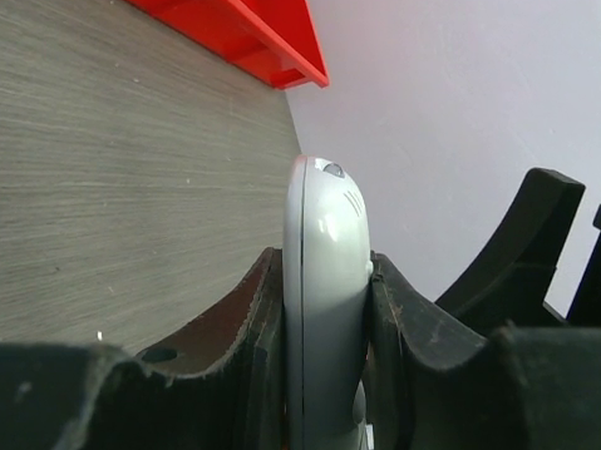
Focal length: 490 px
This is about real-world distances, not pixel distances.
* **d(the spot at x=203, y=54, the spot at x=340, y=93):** 32.7 cm
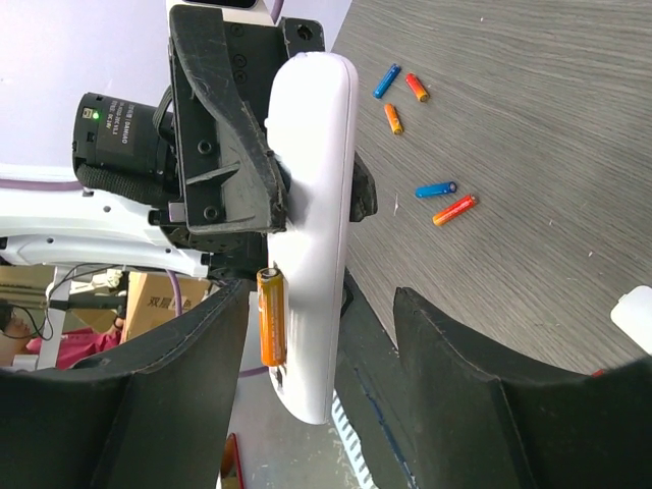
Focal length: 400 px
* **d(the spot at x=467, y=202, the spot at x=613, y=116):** 11.2 cm
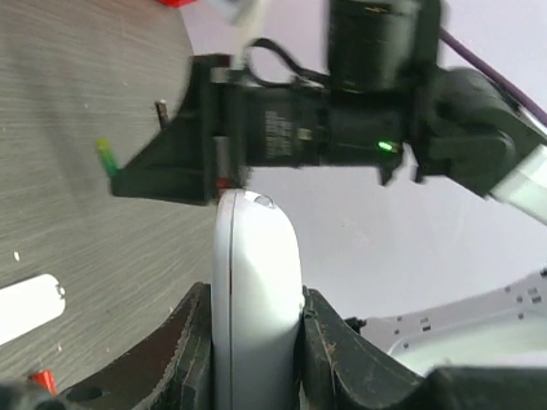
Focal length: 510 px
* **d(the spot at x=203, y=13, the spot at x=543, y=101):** 51.8 cm
